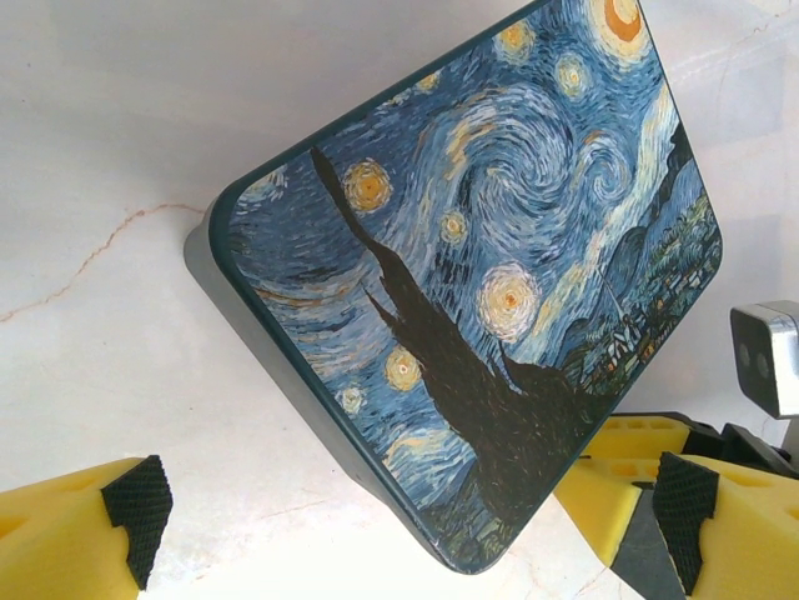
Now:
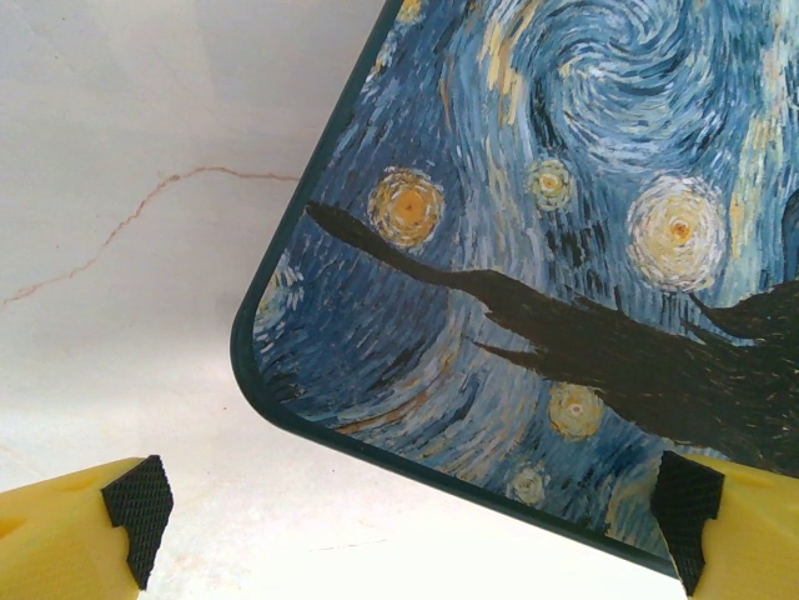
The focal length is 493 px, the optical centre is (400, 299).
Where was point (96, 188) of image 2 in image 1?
[67, 222]
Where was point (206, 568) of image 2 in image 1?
[177, 541]
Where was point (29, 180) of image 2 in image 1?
[0, 215]
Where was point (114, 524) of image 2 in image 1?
on the gripper
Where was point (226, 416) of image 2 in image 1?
[191, 415]
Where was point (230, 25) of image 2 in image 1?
[185, 81]
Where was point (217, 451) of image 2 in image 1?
[184, 444]
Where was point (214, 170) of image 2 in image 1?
[174, 207]
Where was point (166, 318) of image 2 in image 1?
[136, 335]
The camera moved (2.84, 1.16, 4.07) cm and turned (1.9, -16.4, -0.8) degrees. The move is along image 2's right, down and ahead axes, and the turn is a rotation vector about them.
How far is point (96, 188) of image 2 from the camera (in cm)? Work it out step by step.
Same point in image 1: (67, 222)
Lens distortion: small
With the camera's turn undone = (67, 222) rotated by (-1.9, 16.4, 0.8) degrees = (245, 245)
Disparity in x = 245 - 96 = 149 px
Pixels from centre = 245 - 400 = -155 px
Depth = (focal length × move right - pixels from centre × move ahead) / disparity = (493 × 2.84 - (-155) × 4.07) / 149 = (1400.12 - (-630.85)) / 149 = 2030.97 / 149 = 13.6 cm
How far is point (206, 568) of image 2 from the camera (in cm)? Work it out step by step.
Same point in image 1: (177, 541)
Lens distortion: small
With the camera's turn undone = (177, 541) rotated by (-1.9, 16.4, 0.8) degrees = (326, 539)
Disparity in x = 326 - 206 = 120 px
Pixels from centre = 326 - 400 = -74 px
Depth = (focal length × move right - pixels from centre × move ahead) / disparity = (493 × 2.84 - (-74) × 4.07) / 120 = (1400.12 - (-301.18)) / 120 = 1701.3 / 120 = 14.2 cm
